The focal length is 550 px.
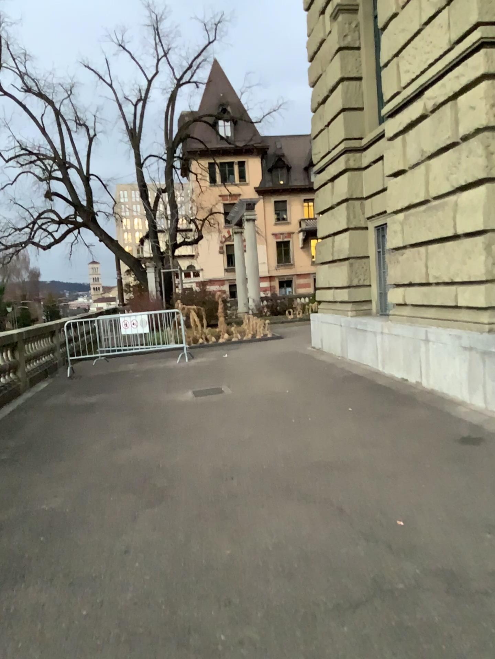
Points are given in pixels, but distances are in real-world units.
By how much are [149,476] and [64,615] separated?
173 cm

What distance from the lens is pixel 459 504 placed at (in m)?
3.28

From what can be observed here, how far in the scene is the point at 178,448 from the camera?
4.91 m

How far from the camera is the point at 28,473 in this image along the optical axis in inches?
181

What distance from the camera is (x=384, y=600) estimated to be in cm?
241

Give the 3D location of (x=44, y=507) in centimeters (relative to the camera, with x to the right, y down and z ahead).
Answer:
(-143, 131, 386)

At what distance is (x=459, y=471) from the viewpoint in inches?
149

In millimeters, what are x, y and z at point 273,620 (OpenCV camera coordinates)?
(115, 1279, 2338)

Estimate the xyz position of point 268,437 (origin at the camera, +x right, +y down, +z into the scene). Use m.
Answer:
(0.20, 1.05, 4.98)

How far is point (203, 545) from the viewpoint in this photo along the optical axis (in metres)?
3.07

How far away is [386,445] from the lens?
448cm

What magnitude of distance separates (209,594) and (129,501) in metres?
1.39

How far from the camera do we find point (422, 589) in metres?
2.46

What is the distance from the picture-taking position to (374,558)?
275 cm

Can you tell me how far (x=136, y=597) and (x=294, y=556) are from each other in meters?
0.81
